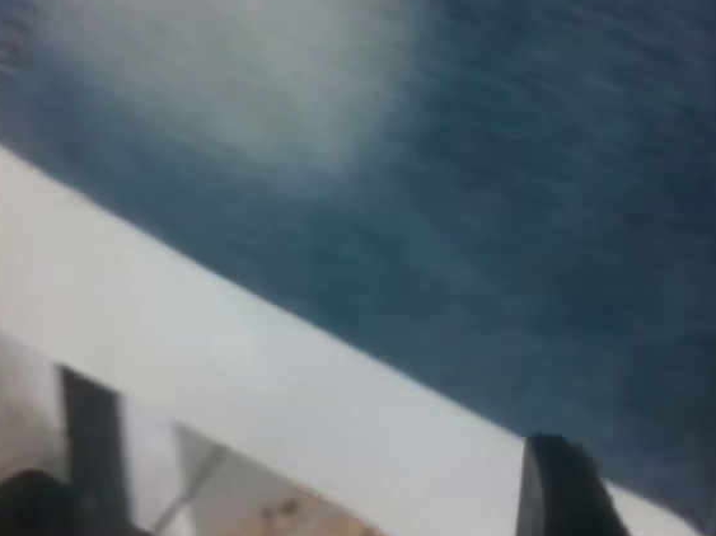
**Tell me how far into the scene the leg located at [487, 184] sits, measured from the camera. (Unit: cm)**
~15.8 centimeters

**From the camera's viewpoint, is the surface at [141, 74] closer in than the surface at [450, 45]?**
No

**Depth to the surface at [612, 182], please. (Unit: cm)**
~14.2 centimeters

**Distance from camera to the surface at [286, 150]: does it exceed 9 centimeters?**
Yes

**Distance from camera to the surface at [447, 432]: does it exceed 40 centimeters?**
No

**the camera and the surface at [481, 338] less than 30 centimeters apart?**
Yes

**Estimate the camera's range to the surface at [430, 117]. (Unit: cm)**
~16.1 centimeters

